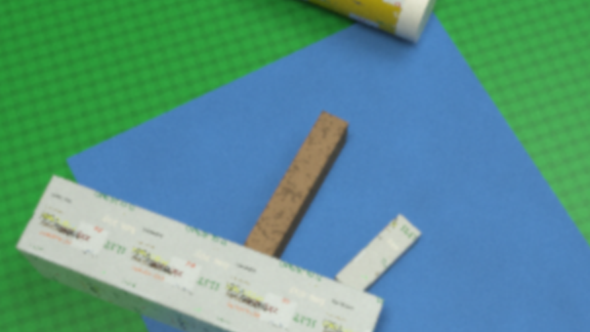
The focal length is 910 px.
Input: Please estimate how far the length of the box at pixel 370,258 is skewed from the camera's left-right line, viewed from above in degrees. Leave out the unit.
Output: 45
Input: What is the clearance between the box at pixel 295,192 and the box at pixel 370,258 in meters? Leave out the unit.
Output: 0.040
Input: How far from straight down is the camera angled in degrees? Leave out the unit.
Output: 23
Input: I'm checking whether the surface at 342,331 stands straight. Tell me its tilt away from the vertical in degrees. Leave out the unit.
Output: 90
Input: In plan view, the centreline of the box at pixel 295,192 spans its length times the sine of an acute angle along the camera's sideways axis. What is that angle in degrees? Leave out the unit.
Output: 29
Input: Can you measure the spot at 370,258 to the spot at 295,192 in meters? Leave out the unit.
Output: 0.065
